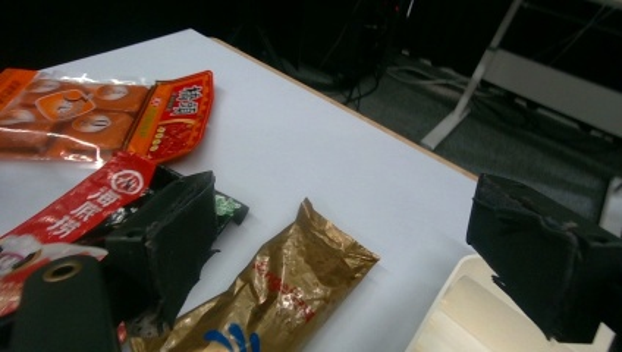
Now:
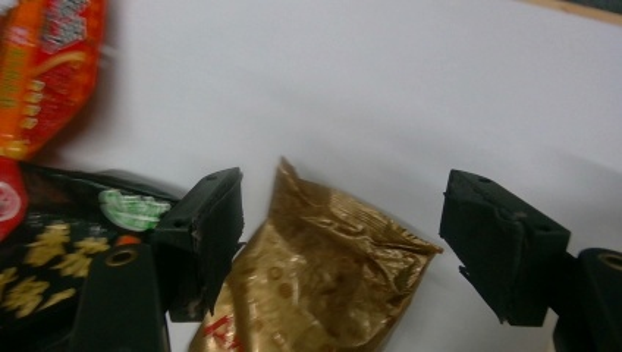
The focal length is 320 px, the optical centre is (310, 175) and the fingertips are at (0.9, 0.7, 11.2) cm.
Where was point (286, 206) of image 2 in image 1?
[303, 222]
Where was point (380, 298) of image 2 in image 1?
[344, 274]
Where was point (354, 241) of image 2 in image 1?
[334, 248]
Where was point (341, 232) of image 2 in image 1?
[328, 242]
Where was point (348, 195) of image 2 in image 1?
[335, 226]
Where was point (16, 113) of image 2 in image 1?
[146, 140]
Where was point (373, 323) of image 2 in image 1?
[339, 283]
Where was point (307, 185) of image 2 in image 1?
[315, 215]
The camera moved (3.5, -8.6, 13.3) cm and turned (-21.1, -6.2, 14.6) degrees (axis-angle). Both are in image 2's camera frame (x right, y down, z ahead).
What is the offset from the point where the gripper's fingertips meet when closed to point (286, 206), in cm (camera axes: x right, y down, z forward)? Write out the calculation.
Match in image 1: (303, 222)
Lens distortion: small
Corrected for the turn = (303, 222) rotated by (21.1, 6.2, -14.6) degrees = (335, 99)
Parallax in y = 99 - 206 = -107 px
Pixels from centre = 99 - 175 = -76 px
Depth = (focal length * move down - pixels from centre * move ahead) / parallax = (320 * (-8.6) - (-76) * 13.3) / (-107) = (-2752 - (-1010.8)) / (-107) = -1741.2 / (-107) = 16.3 cm
Right of the camera = (x - centre x) * depth / focal length = (286 - 310) * 16.3 / 320 = -1.2 cm
Down from the camera = (y - centre y) * depth / focal length = (206 - 175) * 16.3 / 320 = 1.6 cm
Offset = (right, down, depth) - fingertips = (-1.2, 1.6, 16.3) - (0.9, 0.7, 11.2) = (-2.1, 0.9, 5.1) cm
Is that point where the fingertips would close? no
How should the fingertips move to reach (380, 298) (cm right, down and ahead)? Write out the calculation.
Match in image 1: (344, 274)
Lens distortion: small
Corrected for the turn = (344, 274) rotated by (21.1, 6.2, -14.6) degrees = (386, 139)
Parallax in y = 139 - 298 = -159 px
Pixels from centre = 139 - 175 = -36 px
Depth = (focal length * move down - pixels from centre * move ahead) / parallax = (320 * (-8.6) - (-36) * 13.3) / (-159) = (-2752 - (-478.8)) / (-159) = -2273.2 / (-159) = 14.3 cm
Right of the camera = (x - centre x) * depth / focal length = (380 - 310) * 14.3 / 320 = 3.1 cm
Down from the camera = (y - centre y) * depth / focal length = (298 - 175) * 14.3 / 320 = 5.5 cm
Offset = (right, down, depth) - fingertips = (3.1, 5.5, 14.3) - (0.9, 0.7, 11.2) = (2.2, 4.8, 3.1) cm
Is that point where the fingertips would close? no
